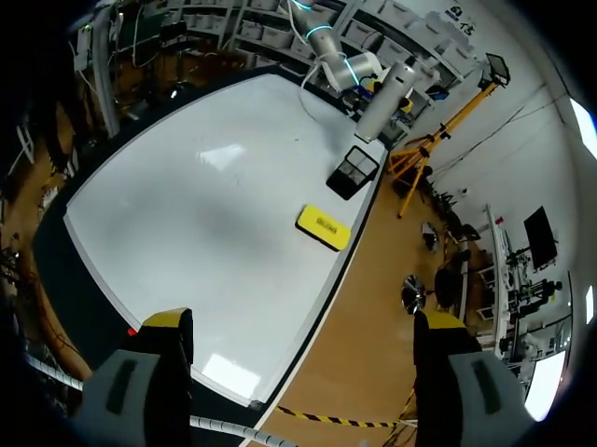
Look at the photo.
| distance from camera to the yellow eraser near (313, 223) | 38 centimetres |
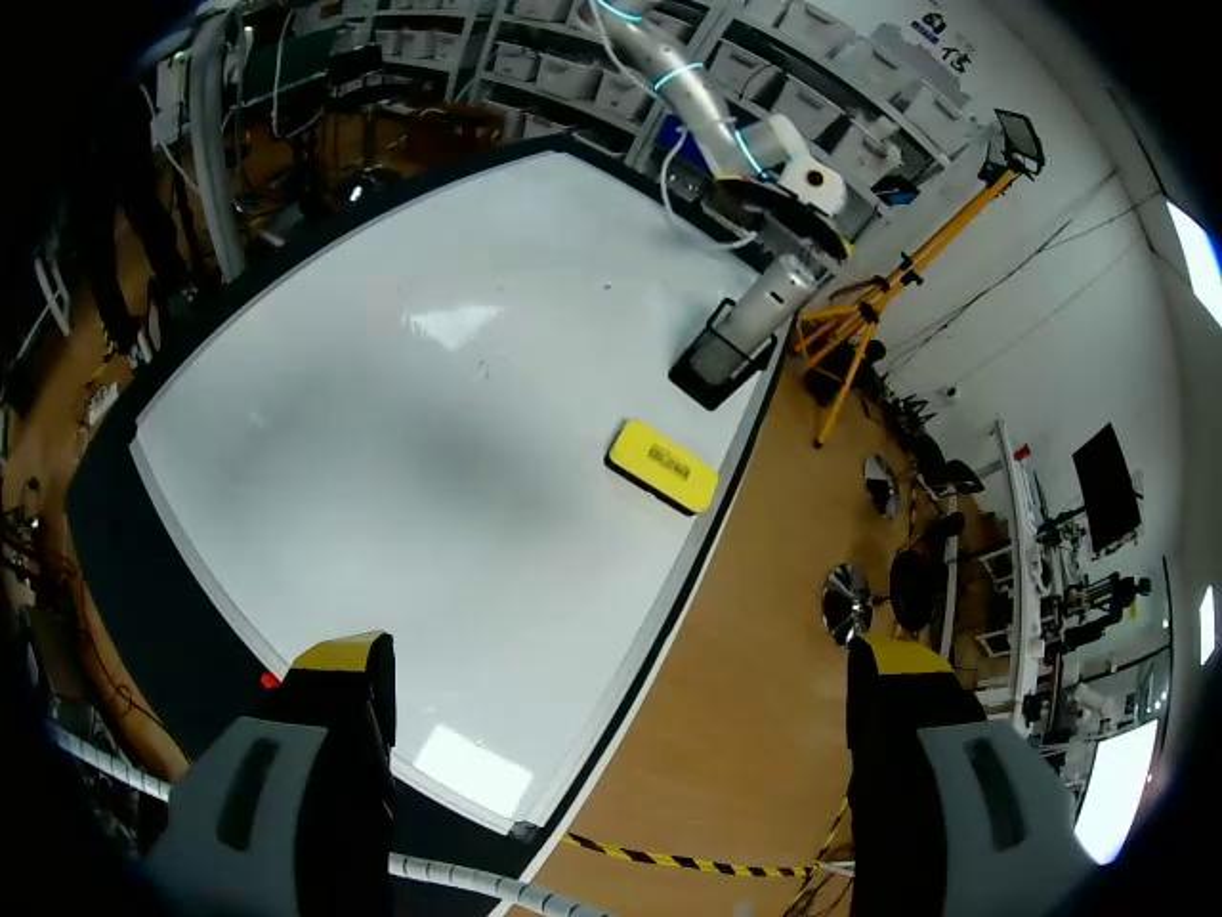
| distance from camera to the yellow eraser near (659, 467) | 38 centimetres |
